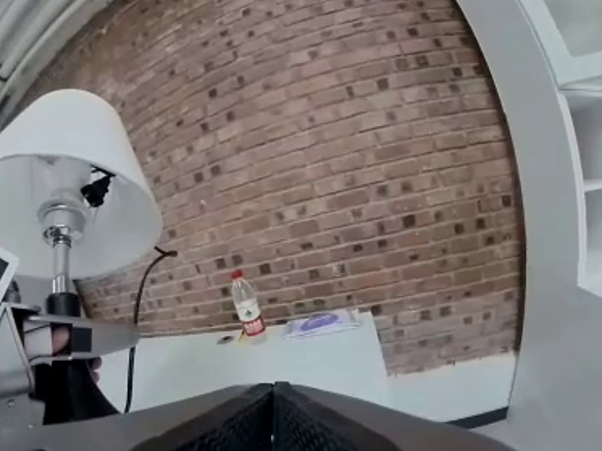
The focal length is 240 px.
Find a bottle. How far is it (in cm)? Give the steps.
Position in the image: (246, 301)
Edge pixels: (235, 270), (259, 341)
Size in the image = sqrt((259 - 235)^2 + (341 - 270)^2) = 75 px
Real size ≈ 21.4 cm
Depth = focal length * real size / size in the image = 240 * 21.4 / 75 = 68.5 cm
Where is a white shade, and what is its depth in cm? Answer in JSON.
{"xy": [81, 125], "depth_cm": 16.0}
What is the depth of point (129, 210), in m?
0.260
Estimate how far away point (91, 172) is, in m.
0.225
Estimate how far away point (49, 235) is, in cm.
19.3
